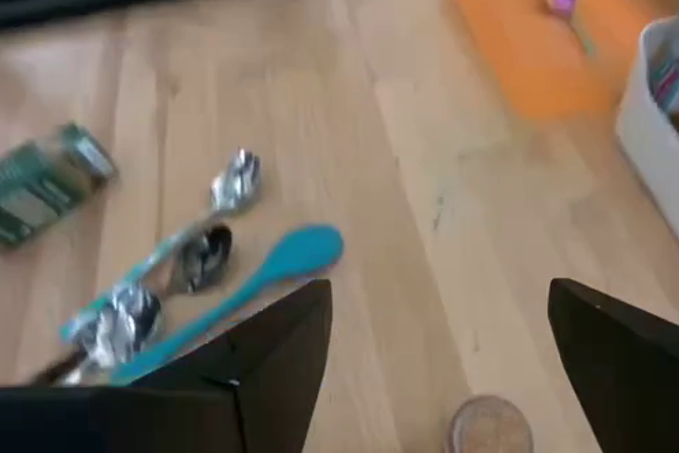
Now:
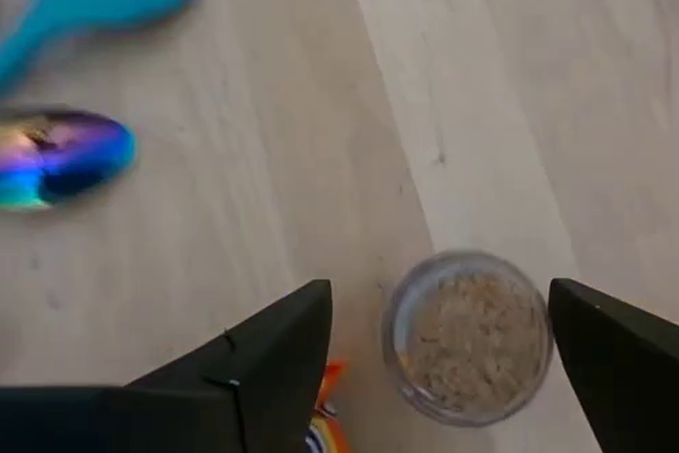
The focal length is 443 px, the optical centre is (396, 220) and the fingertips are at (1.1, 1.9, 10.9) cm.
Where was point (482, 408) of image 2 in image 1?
out of view
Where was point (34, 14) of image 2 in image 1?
[268, 263]
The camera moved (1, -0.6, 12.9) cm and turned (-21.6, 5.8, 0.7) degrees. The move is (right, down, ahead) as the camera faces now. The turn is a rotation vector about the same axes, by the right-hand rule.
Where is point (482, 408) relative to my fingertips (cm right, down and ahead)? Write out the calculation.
Same point in image 1: out of view, so can't triangulate
Depth ≈ 9.1 cm
Right of the camera = (x - centre x) * depth / focal length = (482 - 396) * 9.1 / 443 = 1.8 cm
Down from the camera = (y - centre y) * depth / focal length = (408 - 220) * 9.1 / 443 = 3.9 cm
From the fingertips = (right, down, depth) - fingertips = (1.8, 3.9, 9.1) - (1.1, 1.9, 10.9) = (0.7, 2.0, -1.8) cm
Between the fingers? maybe
